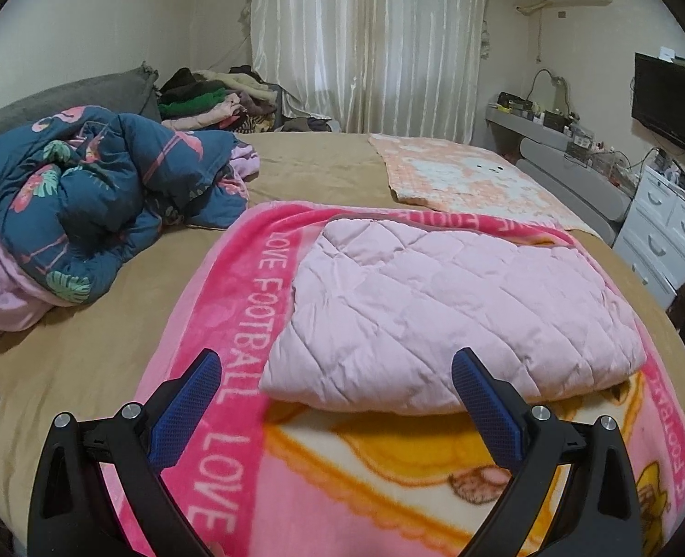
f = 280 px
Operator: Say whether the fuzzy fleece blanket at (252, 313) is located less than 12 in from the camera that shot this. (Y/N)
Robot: N
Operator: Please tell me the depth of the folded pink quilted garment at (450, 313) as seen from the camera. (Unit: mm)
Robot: Approximately 283 mm.
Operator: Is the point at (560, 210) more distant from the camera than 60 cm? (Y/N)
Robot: Y
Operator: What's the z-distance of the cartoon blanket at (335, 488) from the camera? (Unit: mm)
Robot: It's 231 mm away.
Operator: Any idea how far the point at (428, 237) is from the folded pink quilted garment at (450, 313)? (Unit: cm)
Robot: Just about 16.4 cm.
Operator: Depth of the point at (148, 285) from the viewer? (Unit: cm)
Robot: 47.2 cm, roughly.
